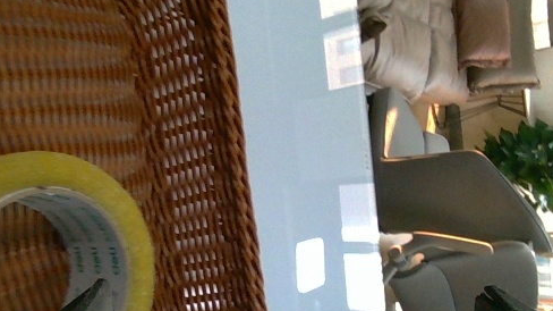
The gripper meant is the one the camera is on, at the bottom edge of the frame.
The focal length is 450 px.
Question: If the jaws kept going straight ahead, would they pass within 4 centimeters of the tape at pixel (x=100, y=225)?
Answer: No

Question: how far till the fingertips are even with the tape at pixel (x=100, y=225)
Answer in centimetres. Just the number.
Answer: 10.2

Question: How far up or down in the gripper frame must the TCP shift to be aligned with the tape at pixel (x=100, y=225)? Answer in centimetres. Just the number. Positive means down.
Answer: 4.6

